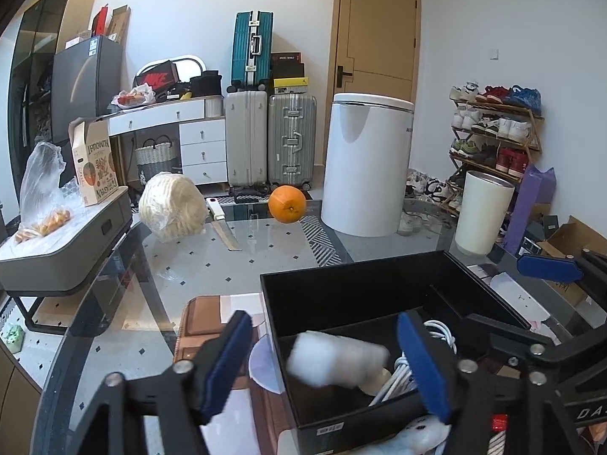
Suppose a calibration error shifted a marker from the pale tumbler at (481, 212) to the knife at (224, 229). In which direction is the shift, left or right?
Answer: left
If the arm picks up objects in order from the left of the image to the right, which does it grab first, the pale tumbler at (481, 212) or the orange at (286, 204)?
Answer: the orange
